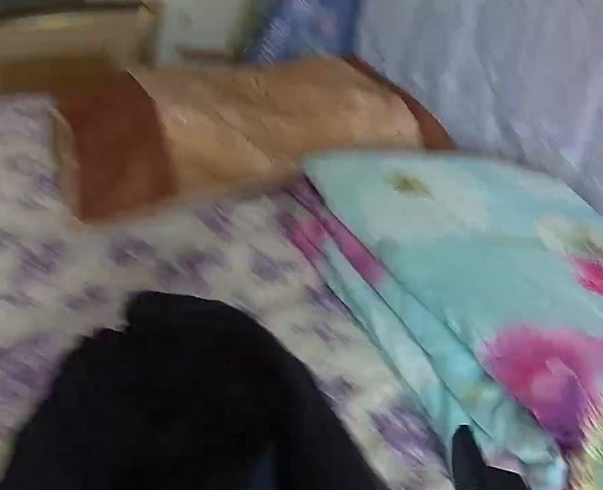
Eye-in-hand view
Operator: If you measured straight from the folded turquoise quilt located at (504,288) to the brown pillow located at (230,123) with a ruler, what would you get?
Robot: Best guess: 378 millimeters.
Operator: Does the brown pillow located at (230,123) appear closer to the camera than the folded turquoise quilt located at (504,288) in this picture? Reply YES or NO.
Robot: NO
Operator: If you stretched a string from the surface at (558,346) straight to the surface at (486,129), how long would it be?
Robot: Straight line: 488 millimeters.
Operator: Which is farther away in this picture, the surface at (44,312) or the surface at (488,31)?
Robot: The surface at (488,31) is farther.
